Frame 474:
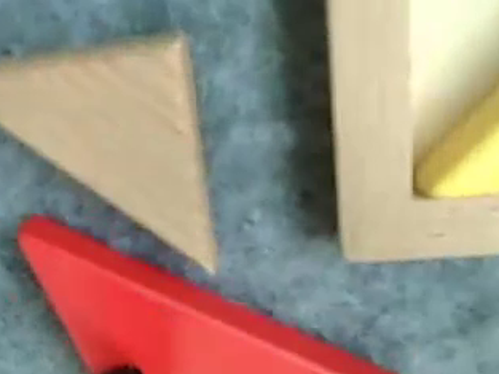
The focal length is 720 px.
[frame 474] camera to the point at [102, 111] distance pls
Around 9.6 centimetres

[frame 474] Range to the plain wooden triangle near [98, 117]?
Around 9.7 centimetres

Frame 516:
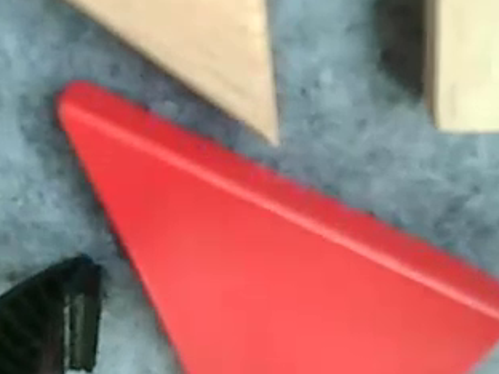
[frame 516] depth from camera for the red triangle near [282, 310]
Around 10.4 centimetres

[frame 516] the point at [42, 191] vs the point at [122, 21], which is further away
The point at [42, 191]

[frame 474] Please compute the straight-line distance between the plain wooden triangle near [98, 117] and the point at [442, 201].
Around 4.8 centimetres

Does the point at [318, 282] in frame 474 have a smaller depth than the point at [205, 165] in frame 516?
No

